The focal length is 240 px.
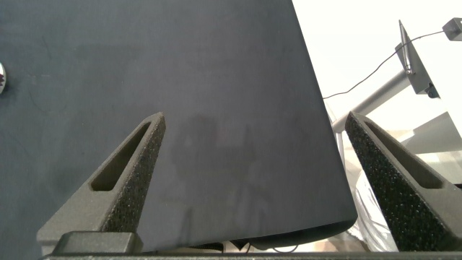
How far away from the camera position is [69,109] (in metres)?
0.362

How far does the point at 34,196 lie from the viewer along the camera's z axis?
0.310 metres

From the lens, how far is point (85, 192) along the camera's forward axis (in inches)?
2.96

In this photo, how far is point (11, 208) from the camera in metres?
0.301

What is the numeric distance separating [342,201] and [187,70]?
13.10 inches

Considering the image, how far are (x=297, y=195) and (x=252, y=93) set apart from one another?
183mm

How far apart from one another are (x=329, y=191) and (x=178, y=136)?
9.89 inches

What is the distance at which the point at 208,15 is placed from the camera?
1.538ft

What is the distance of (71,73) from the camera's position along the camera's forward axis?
1.264 feet

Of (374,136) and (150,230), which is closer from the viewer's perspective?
(374,136)

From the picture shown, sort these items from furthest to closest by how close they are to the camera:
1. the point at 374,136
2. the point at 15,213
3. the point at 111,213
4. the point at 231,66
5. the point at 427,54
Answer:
the point at 427,54
the point at 231,66
the point at 15,213
the point at 374,136
the point at 111,213

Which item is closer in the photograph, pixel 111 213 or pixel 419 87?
pixel 111 213

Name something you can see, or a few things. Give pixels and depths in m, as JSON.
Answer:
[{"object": "metal stand", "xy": [393, 82], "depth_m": 0.622}]

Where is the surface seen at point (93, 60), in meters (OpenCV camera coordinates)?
(-0.241, -0.120, 0.399)

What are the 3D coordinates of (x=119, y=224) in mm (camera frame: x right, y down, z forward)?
(-37, 30, 75)

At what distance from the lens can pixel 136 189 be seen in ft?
0.290

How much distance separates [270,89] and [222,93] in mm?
86

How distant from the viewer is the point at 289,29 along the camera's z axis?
47.9 cm
